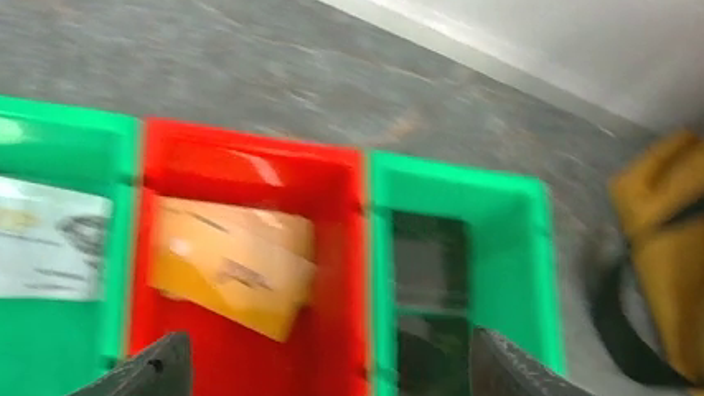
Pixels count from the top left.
(1) For a grab at the centre of this view, which way should the robot correct to get the pale grey card at pixel x=7, y=233, left or right? Return JSON.
Solution: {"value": "left"}
(2) Assuming the lens faces south, is the tan card at pixel x=233, y=266 east or west of the pale grey card at pixel x=7, y=233? Return JSON.
Solution: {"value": "west"}
